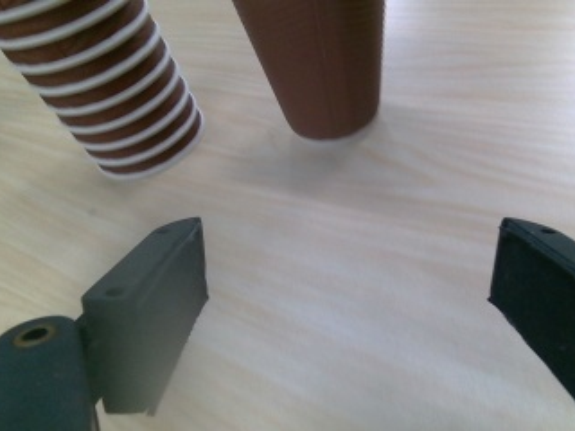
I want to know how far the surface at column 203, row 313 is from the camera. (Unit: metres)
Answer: 0.200m.
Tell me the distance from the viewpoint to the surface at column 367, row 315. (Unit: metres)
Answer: 0.179m.
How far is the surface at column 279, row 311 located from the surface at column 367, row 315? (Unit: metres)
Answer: 0.043m.
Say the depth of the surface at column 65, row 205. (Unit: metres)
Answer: 0.284m.
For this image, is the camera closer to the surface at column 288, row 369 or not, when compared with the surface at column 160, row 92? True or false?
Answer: True.
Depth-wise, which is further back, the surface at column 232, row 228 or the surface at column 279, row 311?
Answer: The surface at column 232, row 228.
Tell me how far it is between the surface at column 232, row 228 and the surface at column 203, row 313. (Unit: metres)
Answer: 0.054m.
